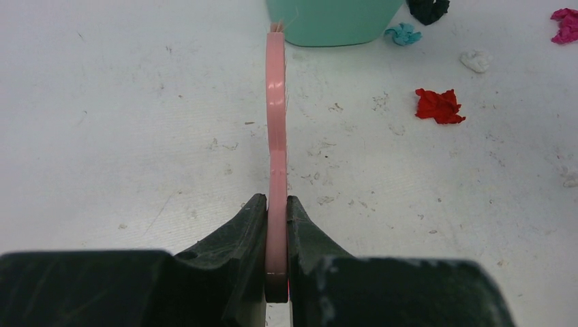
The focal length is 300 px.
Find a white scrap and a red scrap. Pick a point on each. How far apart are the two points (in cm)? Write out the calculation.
White scrap: pixel (474, 58), depth ≈ 46.7 cm
Red scrap: pixel (438, 107), depth ≈ 42.5 cm
Difference in the image plane ≈ 11.9 cm
Depth difference = 46.7 - 42.5 = 4.2 cm
Straight-line distance = √(difference in the image plane² + depth difference²) = √(11.9² + 4.2²) = 12.6 cm
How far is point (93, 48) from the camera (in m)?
0.39
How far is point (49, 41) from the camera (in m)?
0.39
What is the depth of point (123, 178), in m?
0.35
